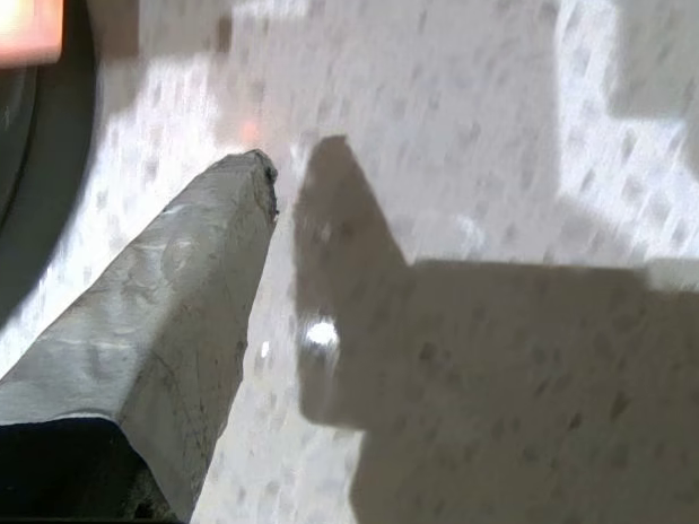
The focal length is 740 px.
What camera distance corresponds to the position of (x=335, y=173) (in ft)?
0.509

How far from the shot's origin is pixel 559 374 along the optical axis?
13.7cm

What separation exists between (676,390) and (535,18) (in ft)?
0.260

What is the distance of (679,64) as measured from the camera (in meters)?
0.134

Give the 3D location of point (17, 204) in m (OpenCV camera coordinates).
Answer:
(-0.064, -0.012, 0.159)

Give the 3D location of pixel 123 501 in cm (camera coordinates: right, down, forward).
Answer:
(-2.2, 2.4, 7.9)

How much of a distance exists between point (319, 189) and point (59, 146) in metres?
0.055

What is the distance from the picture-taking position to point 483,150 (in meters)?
0.146

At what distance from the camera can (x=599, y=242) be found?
0.448 ft

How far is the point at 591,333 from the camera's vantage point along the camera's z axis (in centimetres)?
13.5

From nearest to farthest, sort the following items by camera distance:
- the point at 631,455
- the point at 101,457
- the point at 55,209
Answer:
1. the point at 101,457
2. the point at 631,455
3. the point at 55,209

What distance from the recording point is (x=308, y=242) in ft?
0.510

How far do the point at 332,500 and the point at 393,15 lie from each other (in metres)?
0.100

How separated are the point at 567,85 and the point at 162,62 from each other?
0.294 ft

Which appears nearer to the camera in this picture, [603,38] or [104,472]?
[104,472]

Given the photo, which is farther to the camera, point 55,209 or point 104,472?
point 55,209

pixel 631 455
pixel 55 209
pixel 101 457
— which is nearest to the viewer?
pixel 101 457

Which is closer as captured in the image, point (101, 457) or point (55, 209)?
point (101, 457)

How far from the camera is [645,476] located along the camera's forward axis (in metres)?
0.129

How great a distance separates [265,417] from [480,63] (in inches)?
3.30

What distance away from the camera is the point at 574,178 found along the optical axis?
13.9cm

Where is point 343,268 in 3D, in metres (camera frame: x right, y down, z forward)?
(-0.001, 0.001, 0.153)

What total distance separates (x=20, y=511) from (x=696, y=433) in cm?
10.7
